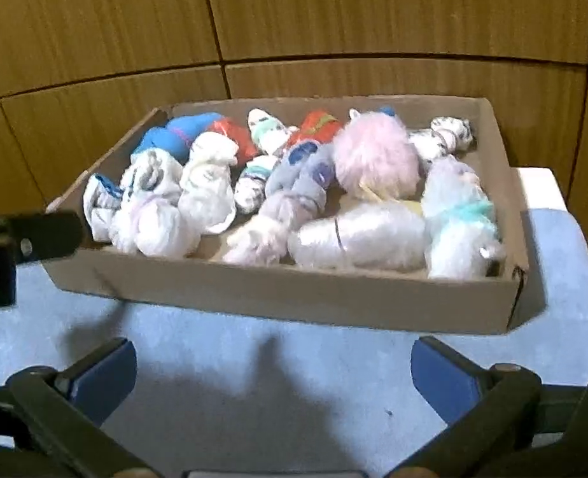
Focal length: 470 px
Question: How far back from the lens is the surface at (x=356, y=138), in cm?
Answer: About 30.0cm.

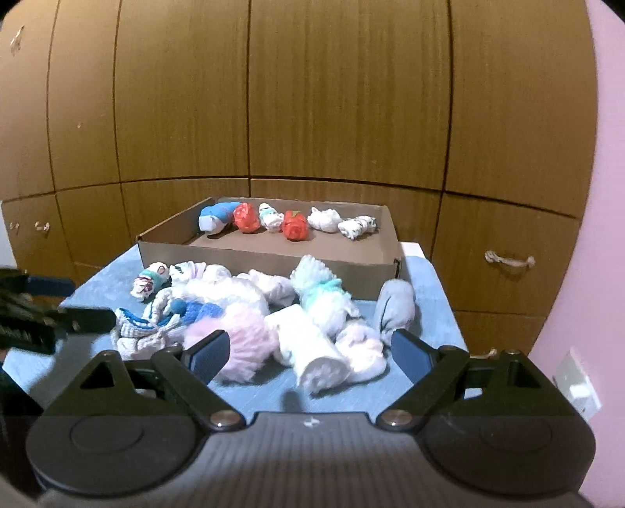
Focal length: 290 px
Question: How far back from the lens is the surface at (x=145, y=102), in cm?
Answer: About 41.6cm.

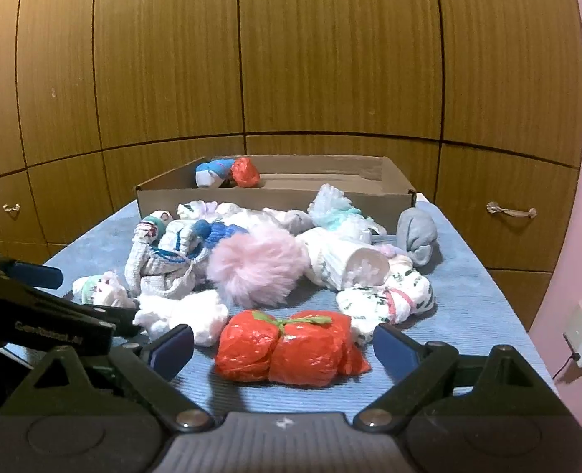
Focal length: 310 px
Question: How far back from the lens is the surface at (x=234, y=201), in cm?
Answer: About 35.3cm.

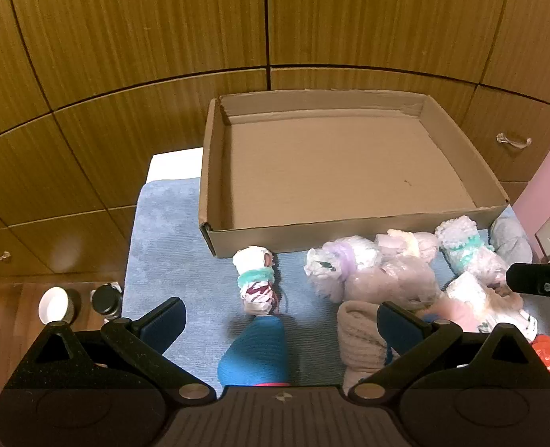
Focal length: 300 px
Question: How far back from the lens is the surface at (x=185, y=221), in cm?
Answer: About 30.4cm.

